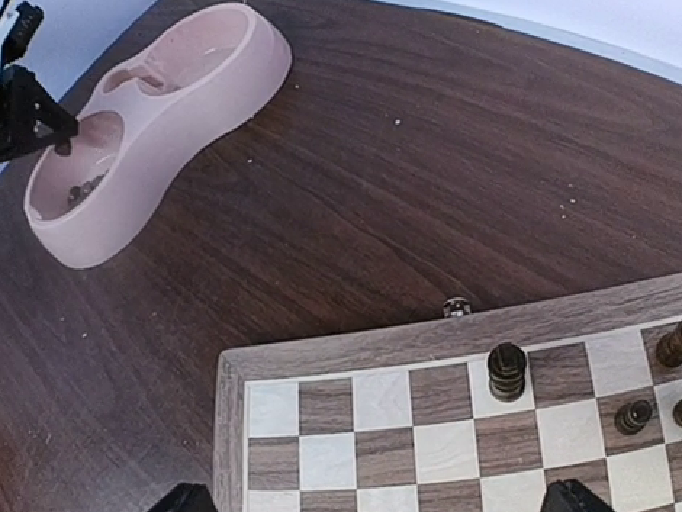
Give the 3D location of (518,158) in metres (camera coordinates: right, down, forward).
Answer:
(0.119, -0.066, 0.313)

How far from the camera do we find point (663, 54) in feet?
1.04

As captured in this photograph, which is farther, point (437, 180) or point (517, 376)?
point (437, 180)

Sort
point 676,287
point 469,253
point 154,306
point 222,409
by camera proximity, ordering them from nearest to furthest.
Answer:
1. point 676,287
2. point 222,409
3. point 469,253
4. point 154,306

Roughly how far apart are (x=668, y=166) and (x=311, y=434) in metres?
0.28

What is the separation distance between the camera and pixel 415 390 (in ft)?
0.79

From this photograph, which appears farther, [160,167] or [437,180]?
[160,167]

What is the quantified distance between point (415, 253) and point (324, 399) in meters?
0.11

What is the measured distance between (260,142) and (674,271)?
1.058ft

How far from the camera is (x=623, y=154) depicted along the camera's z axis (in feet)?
0.94

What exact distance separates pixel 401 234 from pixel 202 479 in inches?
7.98

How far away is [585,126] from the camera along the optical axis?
30.7 cm

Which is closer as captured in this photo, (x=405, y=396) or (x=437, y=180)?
(x=405, y=396)

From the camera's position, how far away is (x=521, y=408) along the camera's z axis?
0.22 meters

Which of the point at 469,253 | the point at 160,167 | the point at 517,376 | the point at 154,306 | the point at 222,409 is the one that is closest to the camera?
the point at 517,376

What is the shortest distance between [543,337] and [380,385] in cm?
8.7

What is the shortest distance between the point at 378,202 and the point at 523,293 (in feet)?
0.38

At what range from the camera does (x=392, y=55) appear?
0.40 m

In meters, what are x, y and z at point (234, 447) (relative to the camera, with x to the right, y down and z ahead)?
(-0.061, 0.107, 0.258)

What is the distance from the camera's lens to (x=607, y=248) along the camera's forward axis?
0.868 feet

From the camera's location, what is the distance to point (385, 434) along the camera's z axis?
0.24 meters

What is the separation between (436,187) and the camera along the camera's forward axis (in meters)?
0.32

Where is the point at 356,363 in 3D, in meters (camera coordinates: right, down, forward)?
(0.008, 0.057, 0.259)
